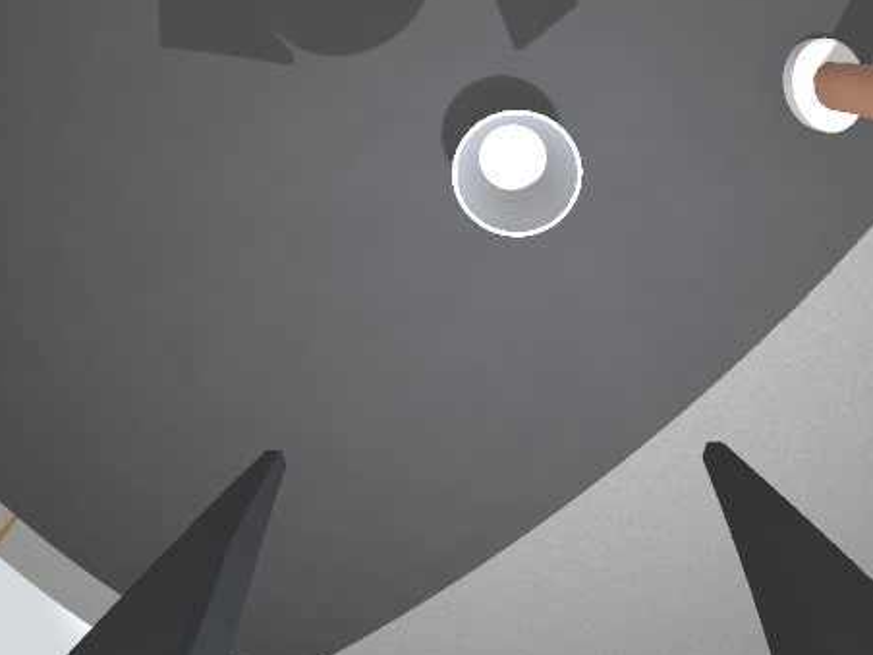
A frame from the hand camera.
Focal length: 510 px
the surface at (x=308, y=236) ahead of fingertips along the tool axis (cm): 35.6
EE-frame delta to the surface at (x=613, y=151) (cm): 11.0 right, 1.7 up, 35.2 forward
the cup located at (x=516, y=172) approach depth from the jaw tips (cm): 34.9
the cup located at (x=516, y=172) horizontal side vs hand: right
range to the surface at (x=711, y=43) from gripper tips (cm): 42.1
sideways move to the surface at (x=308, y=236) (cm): 16.5 left
